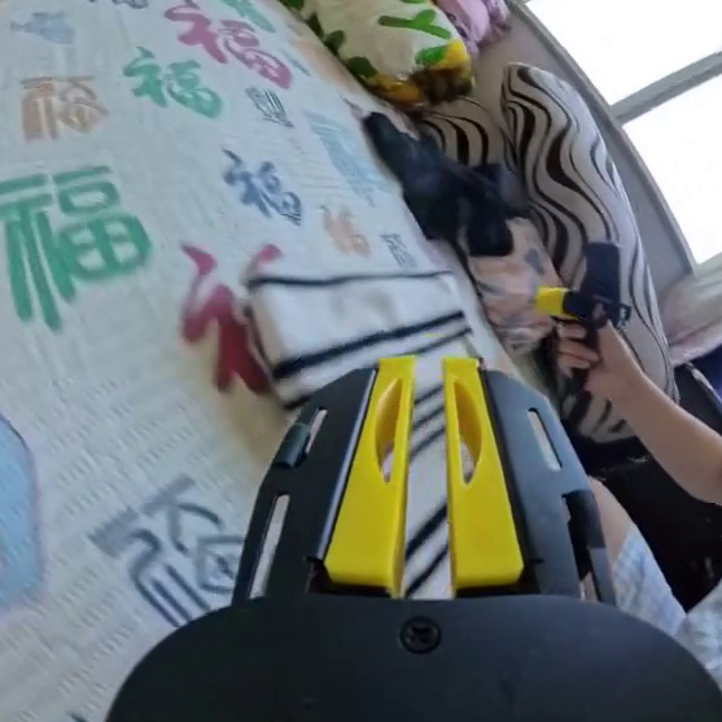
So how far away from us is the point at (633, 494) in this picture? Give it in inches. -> 25.4 inches
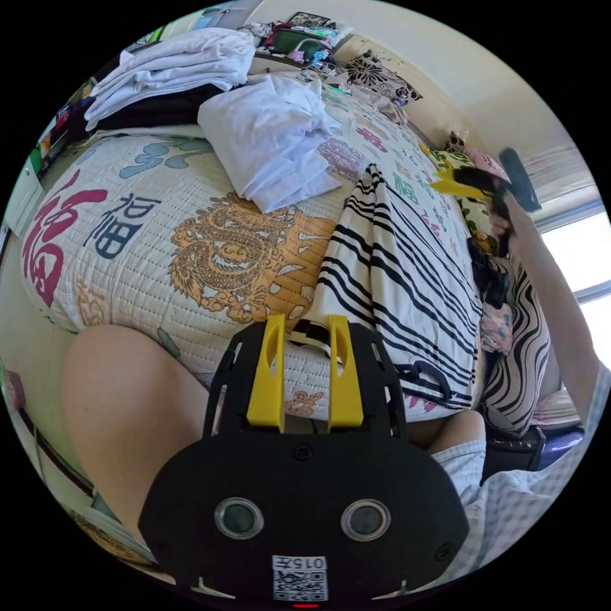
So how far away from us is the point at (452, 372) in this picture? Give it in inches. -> 12.7 inches
